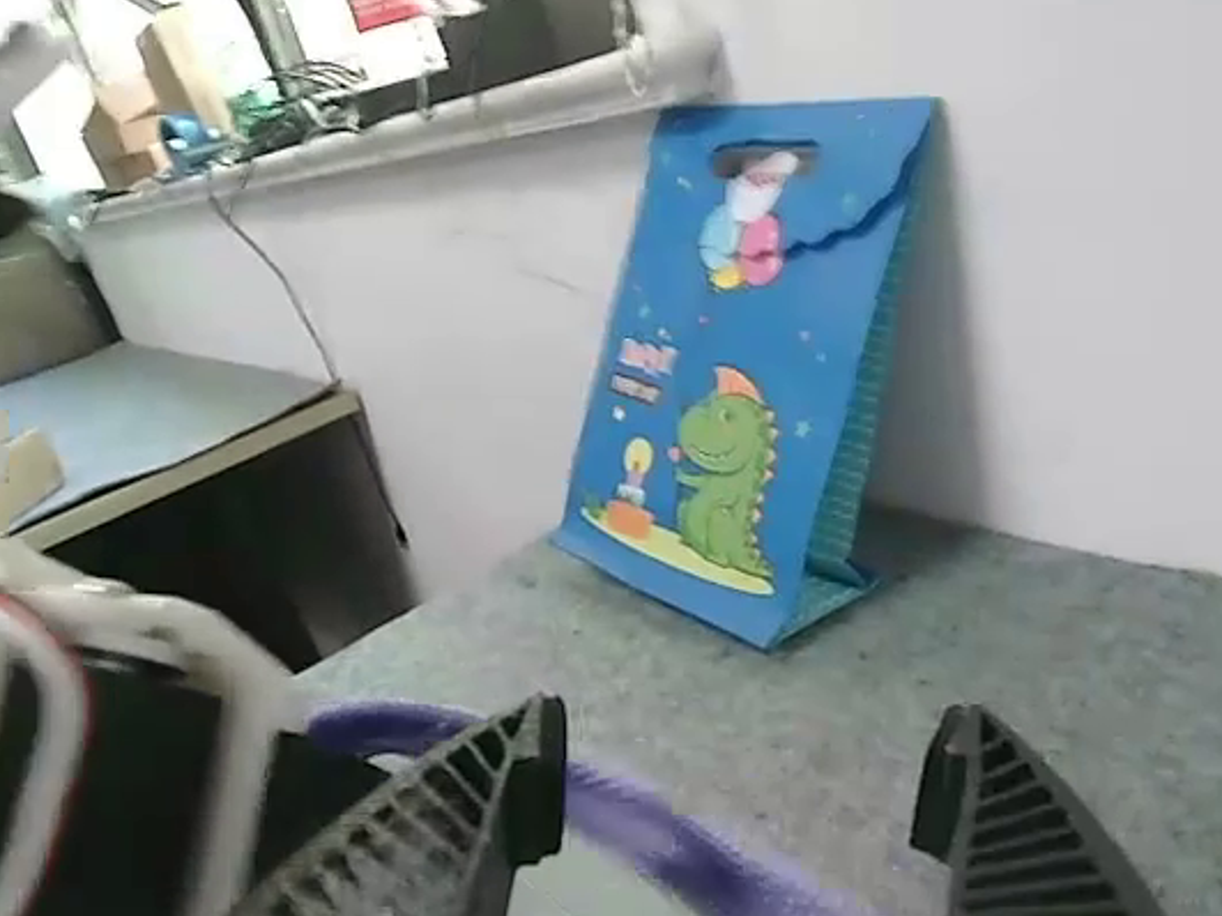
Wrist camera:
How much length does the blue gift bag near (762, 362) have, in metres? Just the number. 0.27
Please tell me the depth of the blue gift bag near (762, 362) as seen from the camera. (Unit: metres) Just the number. 0.52
